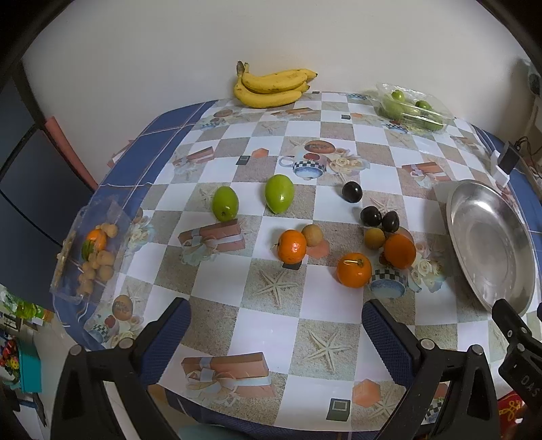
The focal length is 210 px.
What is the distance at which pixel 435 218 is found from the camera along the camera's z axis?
0.778 feet

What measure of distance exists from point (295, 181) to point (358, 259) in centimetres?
15.9

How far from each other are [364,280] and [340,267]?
28 mm

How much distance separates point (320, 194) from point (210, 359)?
25.4 cm

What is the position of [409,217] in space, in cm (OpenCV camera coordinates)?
(18.8, -3.0, 24.6)

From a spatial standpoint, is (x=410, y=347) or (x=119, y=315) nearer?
(x=410, y=347)

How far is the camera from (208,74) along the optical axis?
46.4 cm

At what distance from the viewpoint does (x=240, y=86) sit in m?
0.421

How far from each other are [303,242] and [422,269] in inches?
6.14

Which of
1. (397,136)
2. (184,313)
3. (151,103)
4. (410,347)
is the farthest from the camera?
(151,103)

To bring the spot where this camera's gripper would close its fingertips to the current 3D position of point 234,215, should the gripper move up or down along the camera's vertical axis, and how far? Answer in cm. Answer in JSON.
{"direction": "up", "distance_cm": 6.5}

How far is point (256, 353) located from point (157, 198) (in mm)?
312

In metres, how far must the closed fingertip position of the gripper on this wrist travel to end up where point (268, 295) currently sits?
0.099

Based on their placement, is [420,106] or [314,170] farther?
[420,106]

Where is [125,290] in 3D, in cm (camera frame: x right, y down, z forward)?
(-22.8, 8.0, 25.2)

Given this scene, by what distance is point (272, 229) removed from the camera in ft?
0.875

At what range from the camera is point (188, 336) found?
21.1 centimetres

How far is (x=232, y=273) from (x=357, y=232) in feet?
0.530

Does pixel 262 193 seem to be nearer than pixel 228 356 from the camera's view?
No

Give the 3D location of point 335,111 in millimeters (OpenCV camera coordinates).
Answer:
(137, -287, 395)

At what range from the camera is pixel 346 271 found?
19.7 cm

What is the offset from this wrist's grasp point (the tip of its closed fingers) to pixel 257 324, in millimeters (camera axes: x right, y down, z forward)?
(-18, 57, 80)

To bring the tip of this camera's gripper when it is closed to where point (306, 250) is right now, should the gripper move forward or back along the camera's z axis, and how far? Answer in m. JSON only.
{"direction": "forward", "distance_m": 0.096}

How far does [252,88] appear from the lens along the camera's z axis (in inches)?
16.47

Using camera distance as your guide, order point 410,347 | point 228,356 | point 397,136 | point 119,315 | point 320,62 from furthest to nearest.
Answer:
point 320,62 > point 397,136 > point 119,315 > point 228,356 > point 410,347

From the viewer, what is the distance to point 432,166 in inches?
11.18

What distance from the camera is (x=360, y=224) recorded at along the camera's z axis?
252 millimetres
